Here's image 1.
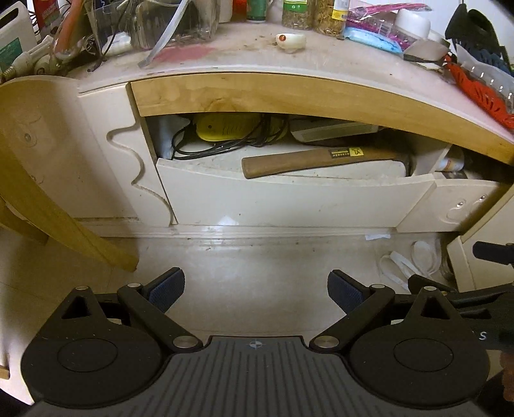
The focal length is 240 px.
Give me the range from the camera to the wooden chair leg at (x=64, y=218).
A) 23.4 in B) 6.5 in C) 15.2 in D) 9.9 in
D) 9.9 in
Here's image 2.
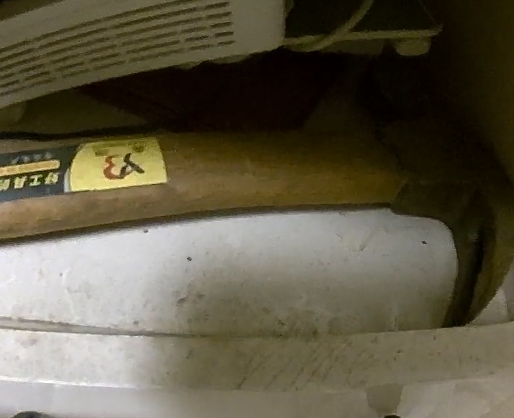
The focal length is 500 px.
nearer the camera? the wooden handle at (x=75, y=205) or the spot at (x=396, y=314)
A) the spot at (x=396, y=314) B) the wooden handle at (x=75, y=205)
B) the wooden handle at (x=75, y=205)
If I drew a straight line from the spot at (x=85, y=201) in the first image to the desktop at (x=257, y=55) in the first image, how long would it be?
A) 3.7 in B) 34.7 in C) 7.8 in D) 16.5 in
D) 16.5 in
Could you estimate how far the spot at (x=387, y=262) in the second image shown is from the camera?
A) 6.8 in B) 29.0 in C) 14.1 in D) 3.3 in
A) 6.8 in
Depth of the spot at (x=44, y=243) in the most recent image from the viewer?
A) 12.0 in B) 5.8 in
B) 5.8 in
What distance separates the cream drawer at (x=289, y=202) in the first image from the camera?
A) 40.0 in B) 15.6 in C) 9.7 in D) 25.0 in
B) 15.6 in
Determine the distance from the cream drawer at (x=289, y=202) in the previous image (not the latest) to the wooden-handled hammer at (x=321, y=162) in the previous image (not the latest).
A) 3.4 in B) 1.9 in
A) 3.4 in
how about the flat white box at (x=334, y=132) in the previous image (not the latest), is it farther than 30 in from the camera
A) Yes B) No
B) No
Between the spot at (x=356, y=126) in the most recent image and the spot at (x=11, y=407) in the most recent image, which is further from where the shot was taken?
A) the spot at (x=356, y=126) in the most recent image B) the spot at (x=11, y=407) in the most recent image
A) the spot at (x=356, y=126) in the most recent image
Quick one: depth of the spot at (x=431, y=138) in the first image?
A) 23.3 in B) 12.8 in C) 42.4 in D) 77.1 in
B) 12.8 in
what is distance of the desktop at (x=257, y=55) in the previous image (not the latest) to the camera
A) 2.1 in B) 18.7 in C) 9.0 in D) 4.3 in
C) 9.0 in
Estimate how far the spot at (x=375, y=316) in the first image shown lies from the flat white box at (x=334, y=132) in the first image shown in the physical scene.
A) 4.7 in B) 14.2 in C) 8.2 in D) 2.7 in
B) 14.2 in
